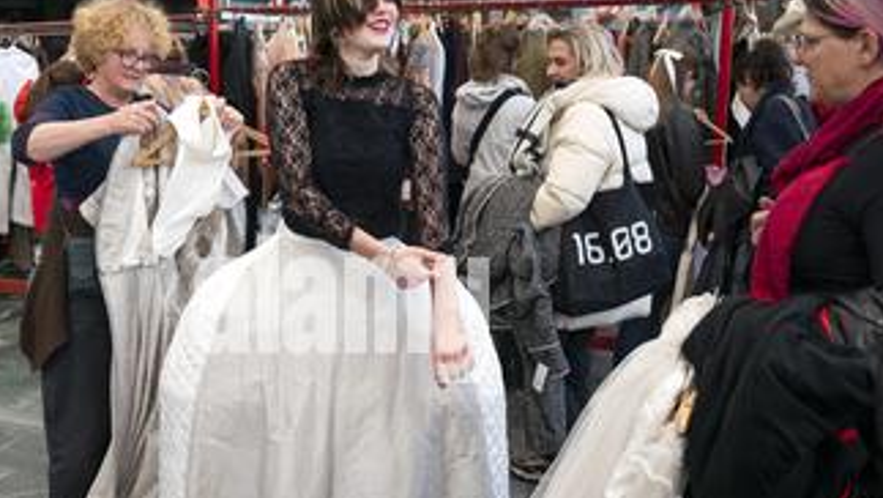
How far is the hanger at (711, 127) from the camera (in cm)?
413.3
